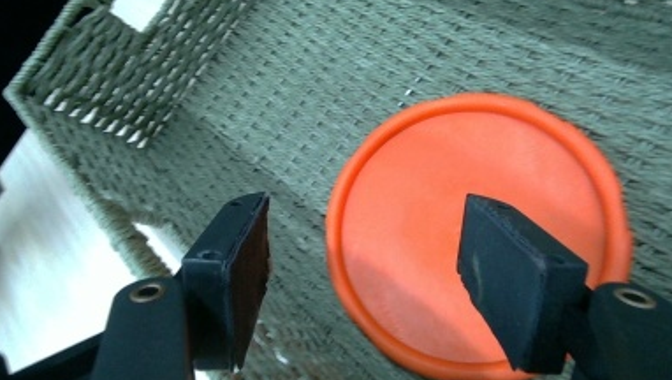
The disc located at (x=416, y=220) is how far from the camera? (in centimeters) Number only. 21.9
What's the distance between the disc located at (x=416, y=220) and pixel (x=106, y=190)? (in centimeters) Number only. 17.1
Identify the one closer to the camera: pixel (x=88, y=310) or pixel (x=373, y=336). pixel (x=373, y=336)
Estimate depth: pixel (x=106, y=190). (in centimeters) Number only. 20.3
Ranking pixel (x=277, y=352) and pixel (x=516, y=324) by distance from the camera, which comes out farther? pixel (x=277, y=352)
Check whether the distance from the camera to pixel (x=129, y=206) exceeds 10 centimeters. Yes.
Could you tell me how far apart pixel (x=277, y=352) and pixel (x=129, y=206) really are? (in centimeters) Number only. 11.1
